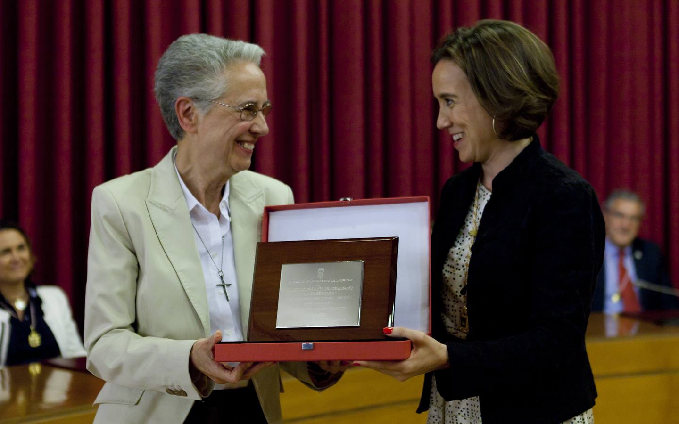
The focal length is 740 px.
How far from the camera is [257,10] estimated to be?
4363 mm

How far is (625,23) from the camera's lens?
17.6 ft

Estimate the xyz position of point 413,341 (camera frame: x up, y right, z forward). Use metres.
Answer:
(-0.26, 0.15, 1.49)

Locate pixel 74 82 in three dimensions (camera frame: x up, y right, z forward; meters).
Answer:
(0.70, -1.43, 4.00)

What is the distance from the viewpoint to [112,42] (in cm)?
403

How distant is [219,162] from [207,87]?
0.59 feet

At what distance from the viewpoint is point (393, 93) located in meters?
4.77

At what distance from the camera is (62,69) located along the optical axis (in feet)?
12.8

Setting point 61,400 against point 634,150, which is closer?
point 61,400

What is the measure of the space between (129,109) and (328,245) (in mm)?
2741

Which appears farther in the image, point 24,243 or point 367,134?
point 367,134

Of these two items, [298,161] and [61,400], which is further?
[298,161]

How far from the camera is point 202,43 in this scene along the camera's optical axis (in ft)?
5.76

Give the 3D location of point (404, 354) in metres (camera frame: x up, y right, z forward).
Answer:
(-0.28, 0.13, 1.44)

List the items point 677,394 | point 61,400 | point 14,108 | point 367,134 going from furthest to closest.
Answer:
point 367,134 → point 14,108 → point 677,394 → point 61,400

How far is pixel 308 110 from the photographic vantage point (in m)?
4.55

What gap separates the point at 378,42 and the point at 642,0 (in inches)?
83.8

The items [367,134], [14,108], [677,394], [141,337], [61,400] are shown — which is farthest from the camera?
[367,134]

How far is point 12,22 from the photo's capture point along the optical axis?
153 inches

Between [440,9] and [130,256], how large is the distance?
377cm

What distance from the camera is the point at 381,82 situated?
4.75 meters

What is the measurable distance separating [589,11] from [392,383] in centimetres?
369

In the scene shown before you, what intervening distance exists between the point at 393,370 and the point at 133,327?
600 millimetres
